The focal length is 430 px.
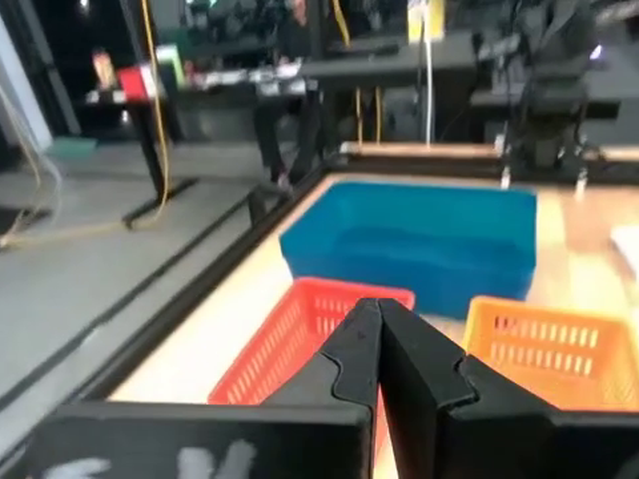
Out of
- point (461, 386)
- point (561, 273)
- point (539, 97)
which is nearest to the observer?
point (461, 386)

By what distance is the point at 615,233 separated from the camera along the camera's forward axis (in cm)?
49.5

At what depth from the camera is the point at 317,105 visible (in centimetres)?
121.3

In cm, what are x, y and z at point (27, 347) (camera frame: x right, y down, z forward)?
(-124.3, 46.1, 183.3)

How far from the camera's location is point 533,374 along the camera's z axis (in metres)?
0.34

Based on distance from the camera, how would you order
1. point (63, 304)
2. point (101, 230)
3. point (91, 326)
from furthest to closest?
point (101, 230)
point (63, 304)
point (91, 326)

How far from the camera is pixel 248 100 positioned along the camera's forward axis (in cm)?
216.7

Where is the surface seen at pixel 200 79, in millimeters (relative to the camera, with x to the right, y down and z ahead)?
(-655, -883, 2384)

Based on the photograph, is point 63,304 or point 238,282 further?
point 63,304

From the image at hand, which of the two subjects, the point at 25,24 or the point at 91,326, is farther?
the point at 25,24

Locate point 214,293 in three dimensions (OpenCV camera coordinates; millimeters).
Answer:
(-122, 63, 507)

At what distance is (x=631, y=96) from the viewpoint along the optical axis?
0.85 m

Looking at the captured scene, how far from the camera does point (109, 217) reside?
2981mm

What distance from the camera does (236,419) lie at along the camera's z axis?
3.5 cm

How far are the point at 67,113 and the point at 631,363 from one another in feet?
17.22

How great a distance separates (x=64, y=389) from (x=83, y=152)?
365.5 cm

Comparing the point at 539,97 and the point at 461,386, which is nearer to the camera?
the point at 461,386

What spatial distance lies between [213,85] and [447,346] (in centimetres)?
233.1

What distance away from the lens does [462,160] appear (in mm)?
760

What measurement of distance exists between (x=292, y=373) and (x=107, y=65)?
2754 mm

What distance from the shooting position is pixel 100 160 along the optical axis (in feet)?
13.92

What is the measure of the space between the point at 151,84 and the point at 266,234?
6.640 ft

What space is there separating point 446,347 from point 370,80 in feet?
3.47
